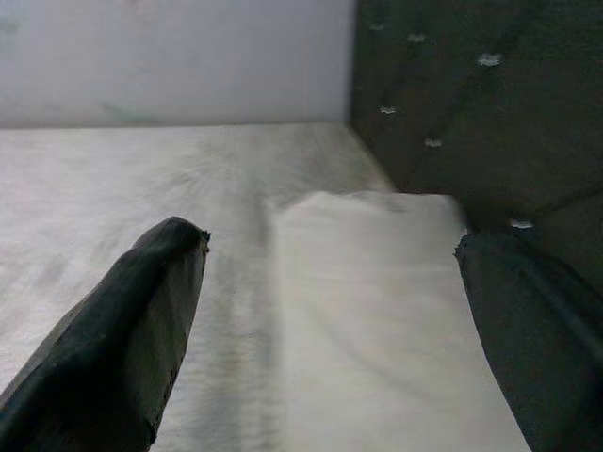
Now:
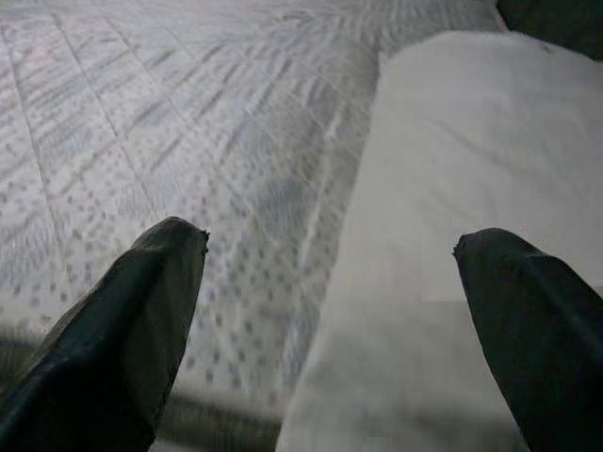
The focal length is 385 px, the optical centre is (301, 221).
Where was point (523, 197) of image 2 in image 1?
[419, 421]
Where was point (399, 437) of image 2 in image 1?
out of view
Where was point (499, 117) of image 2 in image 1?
[381, 322]
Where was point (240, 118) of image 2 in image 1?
hidden
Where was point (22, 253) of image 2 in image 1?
out of view
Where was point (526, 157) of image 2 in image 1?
[411, 369]
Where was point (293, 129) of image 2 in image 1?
[204, 320]
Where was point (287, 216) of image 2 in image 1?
[220, 437]
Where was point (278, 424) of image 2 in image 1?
out of view
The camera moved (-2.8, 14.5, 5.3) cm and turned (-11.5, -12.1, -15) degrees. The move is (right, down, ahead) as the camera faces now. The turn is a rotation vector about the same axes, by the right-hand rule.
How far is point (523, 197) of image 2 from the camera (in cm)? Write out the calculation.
In image 1: (419, 421)
Lens distortion: small
With the camera's turn undone = (419, 421) rotated by (11.5, 12.1, 15) degrees = (452, 375)
Parallax in y = 375 - 197 = 178 px
Pixels from centre = 375 - 221 = 154 px
Depth = (focal length * move down - pixels from centre * move ahead) / parallax = (385 * 14.5 - 154 * 5.3) / 178 = (5582.5 - 816.2) / 178 = 4766.3 / 178 = 26.8 cm
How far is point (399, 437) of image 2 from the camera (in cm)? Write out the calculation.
In image 1: out of view, so can't triangulate
Depth by eye ~ 24.9 cm
